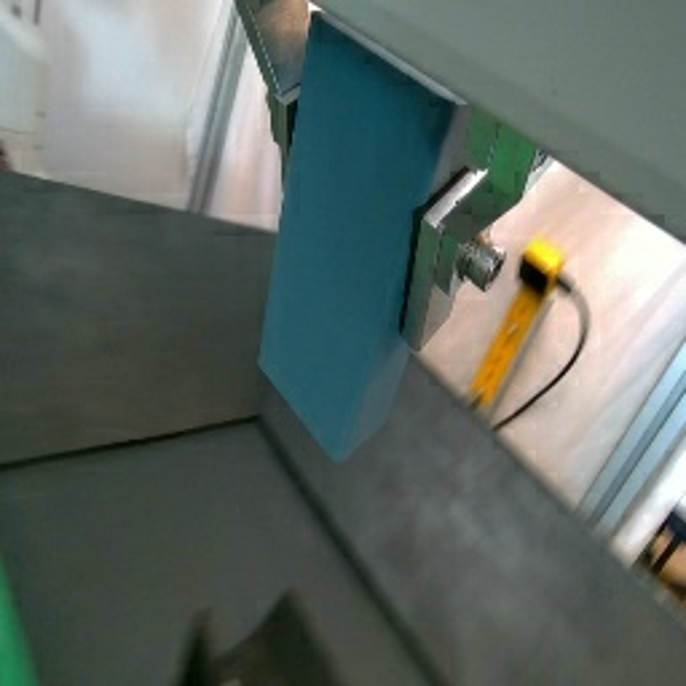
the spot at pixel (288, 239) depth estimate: 13 centimeters
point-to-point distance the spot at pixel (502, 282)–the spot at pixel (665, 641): 36 centimeters
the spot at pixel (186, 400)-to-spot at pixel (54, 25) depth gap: 28 centimeters
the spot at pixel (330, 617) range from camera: 42 centimeters
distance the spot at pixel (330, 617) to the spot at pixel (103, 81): 90 centimeters
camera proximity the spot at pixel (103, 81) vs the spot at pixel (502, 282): the spot at pixel (502, 282)
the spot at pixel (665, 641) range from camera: 40 centimeters
